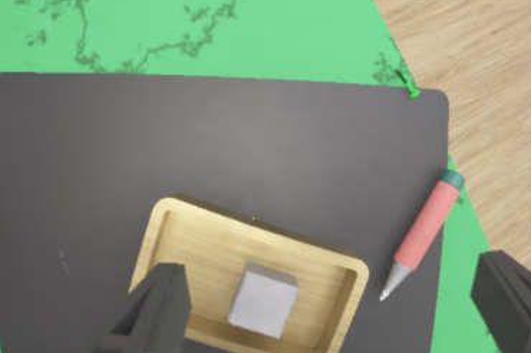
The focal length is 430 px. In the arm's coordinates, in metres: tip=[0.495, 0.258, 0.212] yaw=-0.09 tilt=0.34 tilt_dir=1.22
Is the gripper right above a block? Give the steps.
Block: at (263, 299)
Where the gripper would land: (283, 199)
Offset right in the picture ≈ -0.015 m
Offset up in the picture ≈ -0.055 m
Picture right, in the arm's axes = (cos(yaw), sin(yaw)) = (cos(-0.09), sin(-0.09)) = (0.996, -0.090)
Picture up, in the arm's axes = (-sin(yaw), cos(yaw)) = (0.090, 0.996)
Move = offset right · picture right + offset up · picture up = -0.015 · (0.996, -0.090) + (-0.055) · (0.090, 0.996) = (-0.020, -0.053) m
Goal = tip + move = (0.495, 0.258) + (-0.020, -0.053) = (0.475, 0.205) m
Length of the move = √((-0.020)² + (-0.053)²) = 0.057 m
Lined up (within 0.02 m)? 0.057 ≥ 0.02, so no
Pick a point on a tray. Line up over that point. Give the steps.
Tray: at (224, 269)
Where the gripper would land: (283, 199)
Offset right in the picture ≈ -0.038 m
Offset up in the picture ≈ -0.043 m
Picture right, in the arm's axes = (cos(yaw), sin(yaw)) = (cos(-0.09), sin(-0.09)) = (0.996, -0.090)
Picture up, in the arm's axes = (-sin(yaw), cos(yaw)) = (0.090, 0.996)
Move = offset right · picture right + offset up · picture up = -0.038 · (0.996, -0.090) + (-0.043) · (0.090, 0.996) = (-0.042, -0.039) m
Goal = tip + move = (0.495, 0.258) + (-0.042, -0.039) = (0.453, 0.219) m
Length of the move = √((-0.042)² + (-0.039)²) = 0.057 m
Lined up before the move (within 0.02 m)? 0.057 ≥ 0.02, so no
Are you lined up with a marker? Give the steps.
Marker: at (425, 228)
Where the gripper would land: (283, 199)
Offset right in the picture ≈ 0.086 m
Offset up in the picture ≈ -0.021 m
Picture right, in the arm's axes = (cos(yaw), sin(yaw)) = (cos(-0.09), sin(-0.09)) = (0.996, -0.090)
Picture up, in the arm's axes = (-sin(yaw), cos(yaw)) = (0.090, 0.996)
Move = offset right · picture right + offset up · picture up = 0.086 · (0.996, -0.090) + (-0.021) · (0.090, 0.996) = (0.084, -0.029) m
Goal = tip + move = (0.495, 0.258) + (0.084, -0.029) = (0.579, 0.229) m
Length of the move = √(0.084² + (-0.029)²) = 0.089 m
Lined up (within 0.02 m)? 0.089 ≥ 0.02, so no
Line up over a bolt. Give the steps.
Bolt: at (408, 85)
Where the gripper would land: (283, 199)
Offset right in the picture ≈ 0.080 m
Offset up in the picture ≈ 0.069 m
Picture right, in the arm's axes = (cos(yaw), sin(yaw)) = (cos(-0.09), sin(-0.09)) = (0.996, -0.090)
Picture up, in the arm's axes = (-sin(yaw), cos(yaw)) = (0.090, 0.996)
Move = offset right · picture right + offset up · picture up = 0.080 · (0.996, -0.090) + 0.069 · (0.090, 0.996) = (0.086, 0.062) m
Goal = tip + move = (0.495, 0.258) + (0.086, 0.062) = (0.581, 0.320) m
Length of the move = √(0.086² + 0.062²) = 0.106 m
Lined up before the move (within 0.02 m)? 0.106 ≥ 0.02, so no
